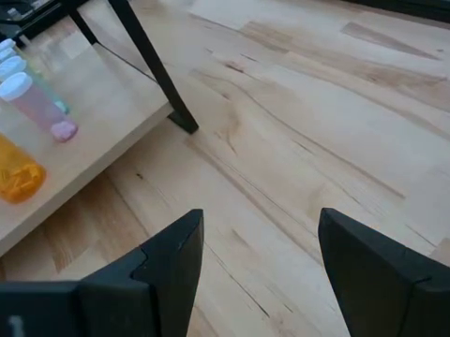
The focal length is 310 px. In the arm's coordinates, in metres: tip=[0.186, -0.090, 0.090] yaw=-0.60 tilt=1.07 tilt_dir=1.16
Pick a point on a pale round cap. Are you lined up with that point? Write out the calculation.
Pale round cap: pixel (12, 65)
Going straight down, the gripper lands at: (304, 299)
Offset right in the picture ≈ -0.204 m
Offset up in the picture ≈ 0.178 m
Picture right, in the arm's axes = (cos(yaw), sin(yaw)) = (cos(-0.60), sin(-0.60)) = (0.825, -0.565)
Picture up, in the arm's axes = (-sin(yaw), cos(yaw)) = (0.565, 0.825)
Move = offset right * picture right + offset up * picture up = -0.204 * (0.825, -0.565) + 0.178 * (0.565, 0.825) = (-0.068, 0.262) m
Target = tip + move = (0.186, -0.090) + (-0.068, 0.262) = (0.118, 0.172) m
Length of the move = sqrt((-0.068)^2 + 0.262^2) = 0.271 m
Lined up (within 0.02 m)? 0.271 >= 0.02, so no
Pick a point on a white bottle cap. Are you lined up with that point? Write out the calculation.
White bottle cap: pixel (17, 84)
Going straight down, the gripper lands at: (304, 299)
Offset right in the picture ≈ -0.183 m
Offset up in the picture ≈ 0.146 m
Picture right, in the arm's axes = (cos(yaw), sin(yaw)) = (cos(-0.60), sin(-0.60)) = (0.825, -0.565)
Picture up, in the arm's axes = (-sin(yaw), cos(yaw)) = (0.565, 0.825)
Move = offset right * picture right + offset up * picture up = -0.183 * (0.825, -0.565) + 0.146 * (0.565, 0.825) = (-0.068, 0.224) m
Target = tip + move = (0.186, -0.090) + (-0.068, 0.224) = (0.118, 0.134) m
Length of the move = sqrt((-0.068)^2 + 0.224^2) = 0.234 m
Lined up (within 0.02 m)? 0.234 >= 0.02, so no
